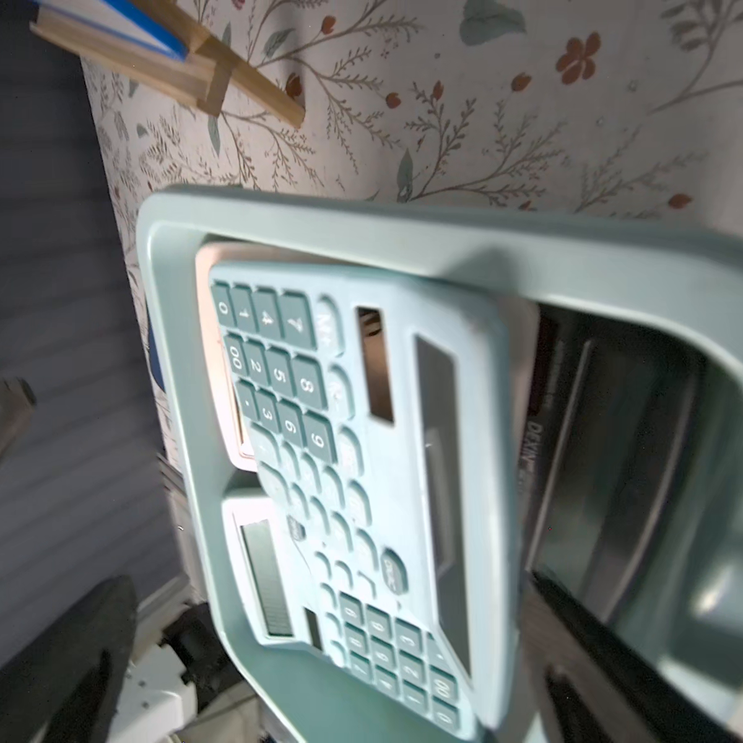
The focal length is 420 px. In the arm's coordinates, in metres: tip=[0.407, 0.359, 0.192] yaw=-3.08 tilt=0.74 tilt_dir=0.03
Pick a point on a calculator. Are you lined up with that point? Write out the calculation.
Calculator: at (376, 561)
Spot straight below the gripper: (570, 353)
Error right in the picture ≈ -0.029 m
Error up in the picture ≈ -0.058 m
Picture right, in the arm's axes = (cos(yaw), sin(yaw)) = (cos(-3.08), sin(-3.08)) = (-0.998, -0.062)
Picture up, in the arm's axes = (-sin(yaw), cos(yaw)) = (0.062, -0.998)
Move = error right · picture right + error up · picture up = -0.029 · (-0.998, -0.062) + (-0.058) · (0.062, -0.998) = (0.025, 0.060) m
Goal = tip + move = (0.407, 0.359) + (0.025, 0.060) = (0.432, 0.419) m
Distance to move = √(0.025² + 0.060²) = 0.065 m
Lined up (within 0.02 m)? 0.065 ≥ 0.02, so no
